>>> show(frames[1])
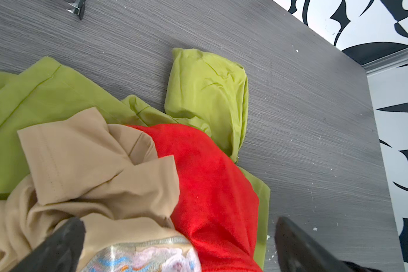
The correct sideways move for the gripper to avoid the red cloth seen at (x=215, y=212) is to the left.
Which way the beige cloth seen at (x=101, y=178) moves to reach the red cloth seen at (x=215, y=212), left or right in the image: right.
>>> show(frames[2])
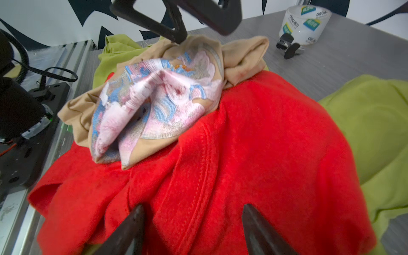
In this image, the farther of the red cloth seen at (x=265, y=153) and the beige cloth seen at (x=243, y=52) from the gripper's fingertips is the beige cloth.
